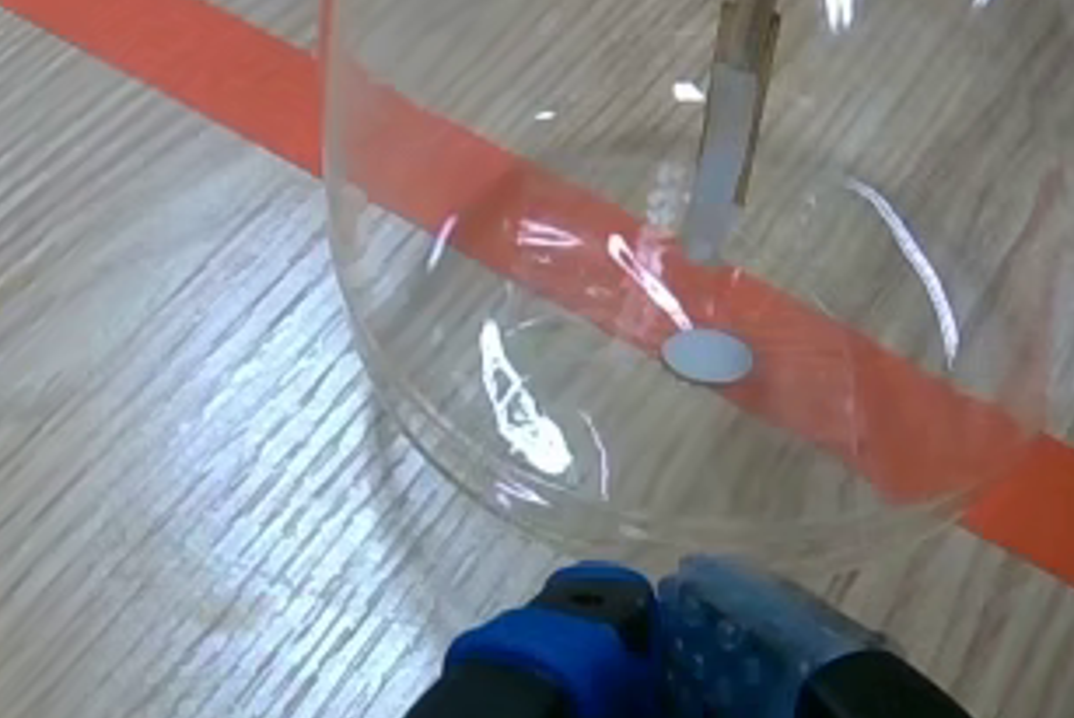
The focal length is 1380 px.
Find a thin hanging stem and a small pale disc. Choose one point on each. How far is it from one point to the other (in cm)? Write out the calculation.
Thin hanging stem: at (743, 47), depth ≈ 21.8 cm
Small pale disc: at (715, 355), depth ≈ 18.8 cm
Offset in the image plane ≈ 5.4 cm
Depth offset = 21.8 − 18.8 = 3.0 cm
Straight-line distance = √(offset in the image plane² + depth offset²) = √(5.4² + 3.0²) = 6.2 cm
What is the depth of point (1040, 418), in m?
0.186
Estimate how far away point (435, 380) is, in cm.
18.4
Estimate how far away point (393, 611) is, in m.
0.169
